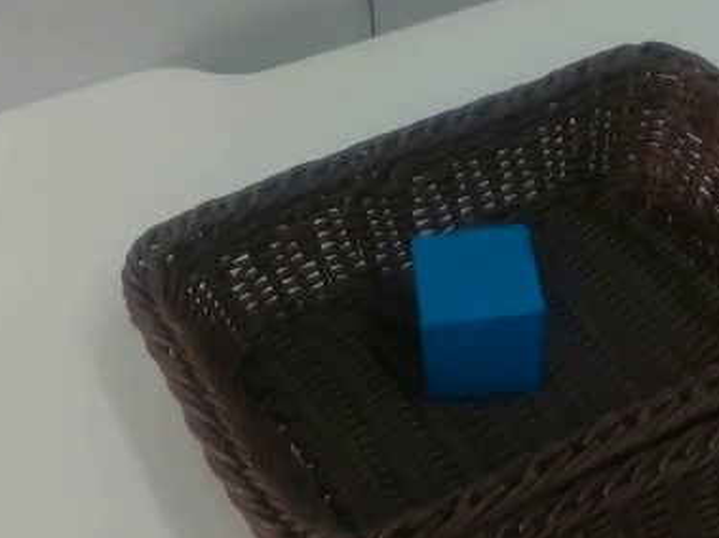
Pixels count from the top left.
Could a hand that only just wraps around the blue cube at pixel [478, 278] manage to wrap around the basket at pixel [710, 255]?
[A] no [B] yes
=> A
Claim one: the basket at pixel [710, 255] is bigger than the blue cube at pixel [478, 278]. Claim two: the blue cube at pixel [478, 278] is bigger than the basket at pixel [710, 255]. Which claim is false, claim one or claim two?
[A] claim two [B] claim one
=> A
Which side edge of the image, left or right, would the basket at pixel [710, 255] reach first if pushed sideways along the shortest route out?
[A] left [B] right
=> B
